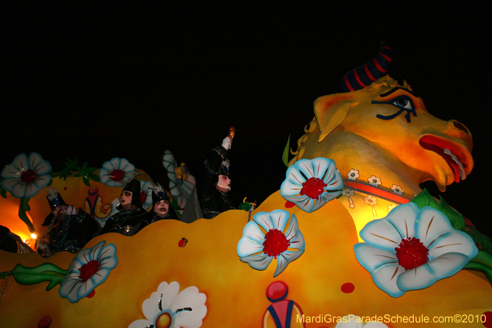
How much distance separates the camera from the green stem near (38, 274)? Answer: 4.61 m.
